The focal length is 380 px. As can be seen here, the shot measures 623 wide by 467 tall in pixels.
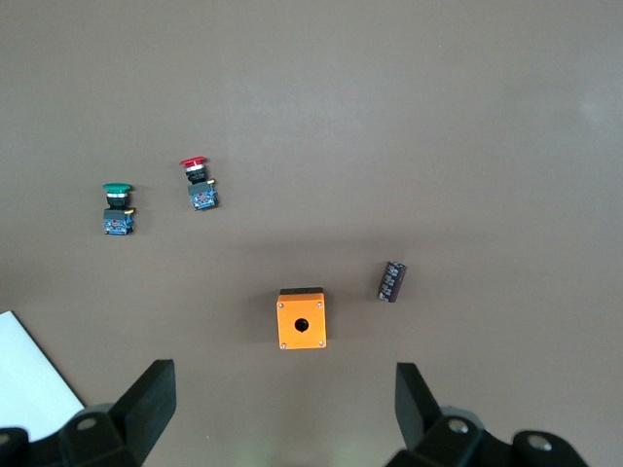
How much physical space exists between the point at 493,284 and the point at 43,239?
0.75 m

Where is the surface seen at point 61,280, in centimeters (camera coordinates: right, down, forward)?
(-42.3, 7.7, 62.6)

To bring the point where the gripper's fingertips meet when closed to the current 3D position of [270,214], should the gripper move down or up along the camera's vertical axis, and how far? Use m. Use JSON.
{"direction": "up", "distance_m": 0.093}

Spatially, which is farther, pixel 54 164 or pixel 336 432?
pixel 336 432

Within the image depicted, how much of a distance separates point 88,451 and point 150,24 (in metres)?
0.61

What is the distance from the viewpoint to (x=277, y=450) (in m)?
0.69

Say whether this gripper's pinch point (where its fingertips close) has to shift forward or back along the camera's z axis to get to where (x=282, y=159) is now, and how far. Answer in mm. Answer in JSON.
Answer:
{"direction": "forward", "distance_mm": 425}

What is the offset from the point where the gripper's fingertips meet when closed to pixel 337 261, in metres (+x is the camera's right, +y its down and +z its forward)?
(0.049, -0.017, 0.457)

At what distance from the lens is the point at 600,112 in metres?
0.58

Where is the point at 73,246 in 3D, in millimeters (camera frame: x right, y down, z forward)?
(-396, 19, 615)

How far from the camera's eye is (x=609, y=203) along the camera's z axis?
1.982 feet

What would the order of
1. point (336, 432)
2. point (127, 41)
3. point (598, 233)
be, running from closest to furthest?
1. point (127, 41)
2. point (598, 233)
3. point (336, 432)

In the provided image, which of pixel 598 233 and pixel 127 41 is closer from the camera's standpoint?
pixel 127 41

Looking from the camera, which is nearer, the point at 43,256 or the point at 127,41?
the point at 127,41

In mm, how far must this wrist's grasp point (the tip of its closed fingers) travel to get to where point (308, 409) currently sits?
569

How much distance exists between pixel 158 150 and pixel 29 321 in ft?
1.23

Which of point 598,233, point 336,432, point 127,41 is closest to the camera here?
point 127,41

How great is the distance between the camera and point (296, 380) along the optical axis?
66.3cm

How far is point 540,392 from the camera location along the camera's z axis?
66.8cm

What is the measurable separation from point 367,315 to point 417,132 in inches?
12.16

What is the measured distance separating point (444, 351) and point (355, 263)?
0.738 ft

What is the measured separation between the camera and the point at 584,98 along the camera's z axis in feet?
1.88

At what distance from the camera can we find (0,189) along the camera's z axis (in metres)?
0.60

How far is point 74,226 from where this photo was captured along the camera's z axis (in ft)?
2.00

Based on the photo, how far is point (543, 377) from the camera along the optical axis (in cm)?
66.2

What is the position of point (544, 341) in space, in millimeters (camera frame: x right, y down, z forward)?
(401, 185, 649)

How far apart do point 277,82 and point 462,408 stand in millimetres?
641
